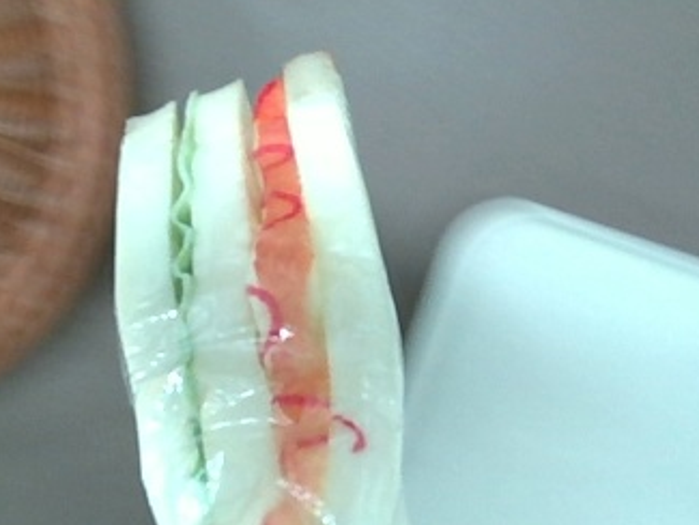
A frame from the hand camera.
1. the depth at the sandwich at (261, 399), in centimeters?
Roughly 13.1 cm
